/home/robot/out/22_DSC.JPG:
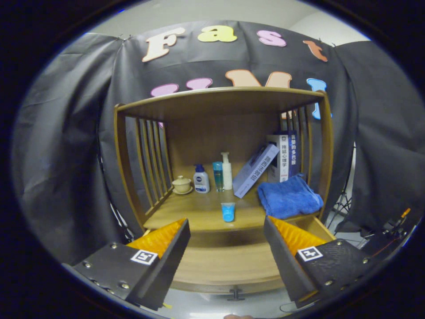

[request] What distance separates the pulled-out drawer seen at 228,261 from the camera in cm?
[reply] 31.0 centimetres
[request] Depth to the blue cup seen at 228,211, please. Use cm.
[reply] 37.8 centimetres
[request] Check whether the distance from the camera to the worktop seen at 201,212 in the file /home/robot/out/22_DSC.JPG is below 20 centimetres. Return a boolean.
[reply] False
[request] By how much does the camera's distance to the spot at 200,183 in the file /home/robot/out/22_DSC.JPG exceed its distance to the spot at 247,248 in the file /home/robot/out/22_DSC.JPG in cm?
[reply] 24.4 centimetres
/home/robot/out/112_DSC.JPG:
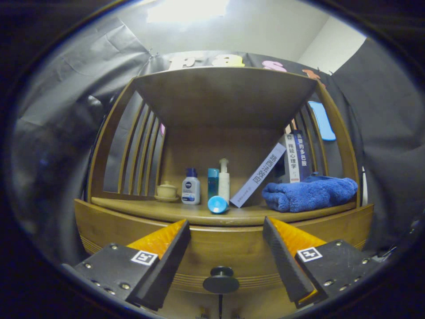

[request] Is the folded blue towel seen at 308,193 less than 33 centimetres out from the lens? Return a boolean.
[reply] True
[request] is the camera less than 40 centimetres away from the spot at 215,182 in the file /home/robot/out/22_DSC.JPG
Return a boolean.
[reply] False
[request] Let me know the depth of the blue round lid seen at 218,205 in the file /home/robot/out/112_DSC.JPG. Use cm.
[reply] 22.0 centimetres
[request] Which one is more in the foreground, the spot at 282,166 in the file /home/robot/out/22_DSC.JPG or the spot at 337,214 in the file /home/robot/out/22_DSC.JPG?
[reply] The spot at 282,166 in the file /home/robot/out/22_DSC.JPG
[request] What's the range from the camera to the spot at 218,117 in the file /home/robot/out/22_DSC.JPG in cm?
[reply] 63.5 centimetres
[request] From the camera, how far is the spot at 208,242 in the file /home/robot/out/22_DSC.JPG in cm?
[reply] 40.9 centimetres
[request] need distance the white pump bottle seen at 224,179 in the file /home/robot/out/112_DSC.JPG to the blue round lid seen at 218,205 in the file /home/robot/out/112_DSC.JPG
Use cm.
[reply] 27.9 centimetres
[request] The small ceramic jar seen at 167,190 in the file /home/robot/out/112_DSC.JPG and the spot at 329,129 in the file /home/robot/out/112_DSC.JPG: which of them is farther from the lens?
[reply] The spot at 329,129 in the file /home/robot/out/112_DSC.JPG
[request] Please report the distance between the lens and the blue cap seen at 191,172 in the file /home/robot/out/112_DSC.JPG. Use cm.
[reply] 49.3 centimetres
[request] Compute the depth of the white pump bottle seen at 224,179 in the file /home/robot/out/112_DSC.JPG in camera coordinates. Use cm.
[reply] 49.7 centimetres
